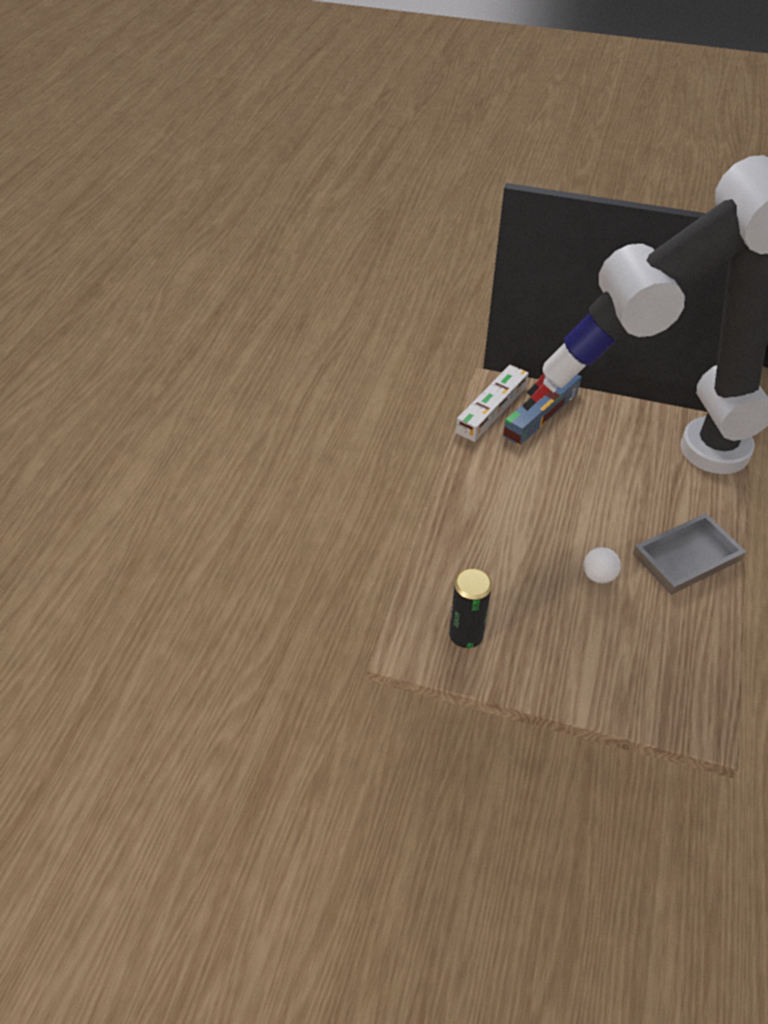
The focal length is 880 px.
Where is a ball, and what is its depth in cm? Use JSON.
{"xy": [602, 565], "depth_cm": 135.9}
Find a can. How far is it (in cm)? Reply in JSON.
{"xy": [469, 608], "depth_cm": 123.4}
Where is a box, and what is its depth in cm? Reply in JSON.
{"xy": [491, 403], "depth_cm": 162.7}
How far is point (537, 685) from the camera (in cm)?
127.4
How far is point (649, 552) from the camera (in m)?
1.437
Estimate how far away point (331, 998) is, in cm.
172.9
